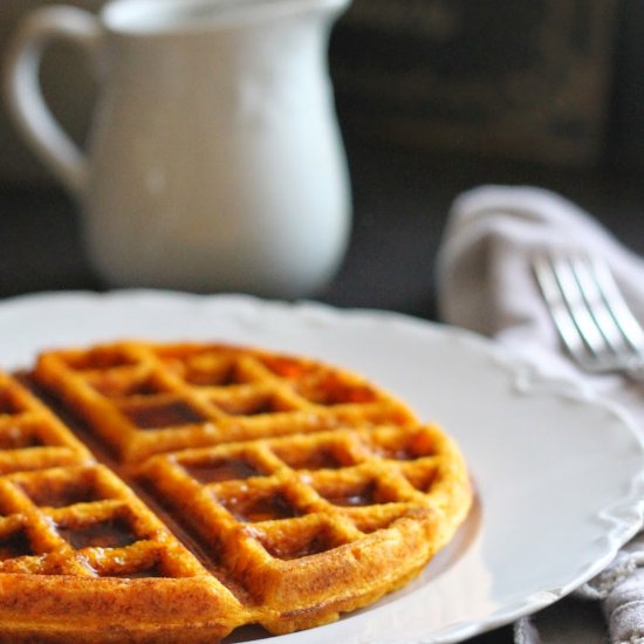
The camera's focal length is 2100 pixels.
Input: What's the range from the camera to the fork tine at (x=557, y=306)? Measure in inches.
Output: 26.4 in
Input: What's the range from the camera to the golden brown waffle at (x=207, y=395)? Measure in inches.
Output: 23.0 in
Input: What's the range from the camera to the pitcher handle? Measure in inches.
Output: 28.1 in
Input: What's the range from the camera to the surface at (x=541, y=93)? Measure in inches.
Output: 32.6 in
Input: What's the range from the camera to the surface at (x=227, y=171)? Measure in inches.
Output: 26.6 in
